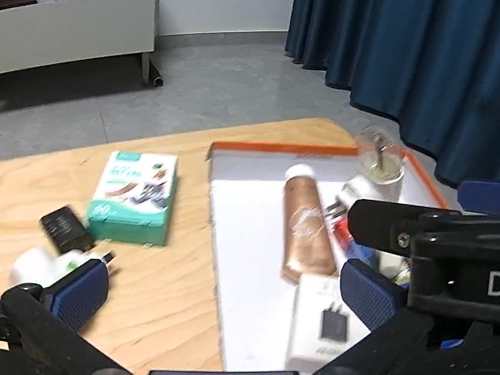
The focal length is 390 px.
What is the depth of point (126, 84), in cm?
144.3
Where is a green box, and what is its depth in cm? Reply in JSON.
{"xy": [130, 208], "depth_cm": 33.9}
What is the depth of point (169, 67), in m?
1.595
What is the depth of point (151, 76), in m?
1.467
